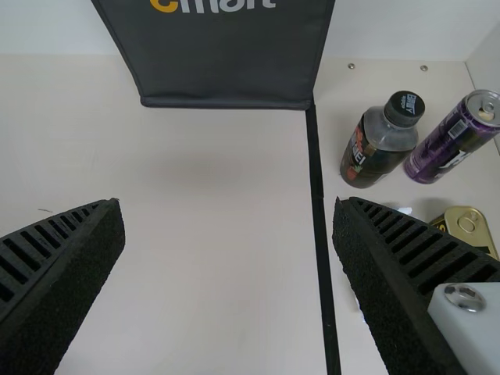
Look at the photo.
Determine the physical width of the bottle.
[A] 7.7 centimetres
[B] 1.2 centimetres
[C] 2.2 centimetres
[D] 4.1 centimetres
[A]
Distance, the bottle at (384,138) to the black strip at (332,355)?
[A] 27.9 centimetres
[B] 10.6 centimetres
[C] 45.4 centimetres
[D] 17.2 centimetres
[A]
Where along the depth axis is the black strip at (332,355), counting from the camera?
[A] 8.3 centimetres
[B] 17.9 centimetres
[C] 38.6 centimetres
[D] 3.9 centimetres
[C]
